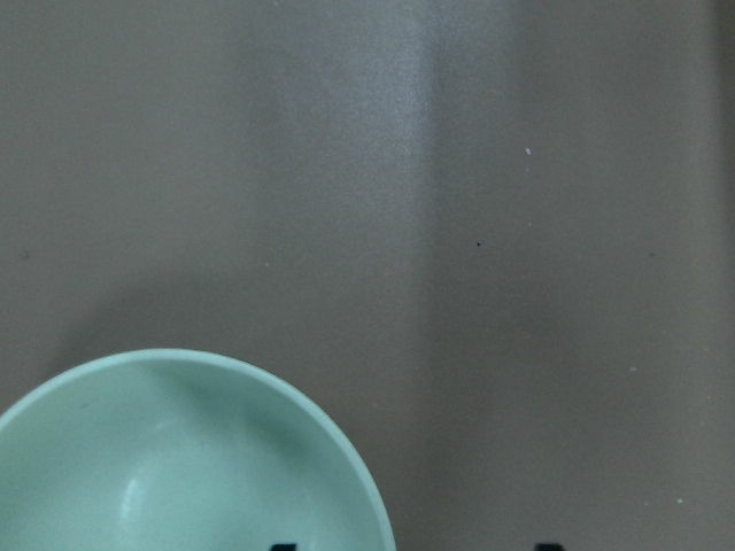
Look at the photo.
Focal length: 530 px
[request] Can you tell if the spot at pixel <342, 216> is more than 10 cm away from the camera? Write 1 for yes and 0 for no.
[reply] 1
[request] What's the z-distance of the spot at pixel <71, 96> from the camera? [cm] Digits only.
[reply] 22.2
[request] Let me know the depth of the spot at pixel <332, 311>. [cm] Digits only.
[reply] 21.2
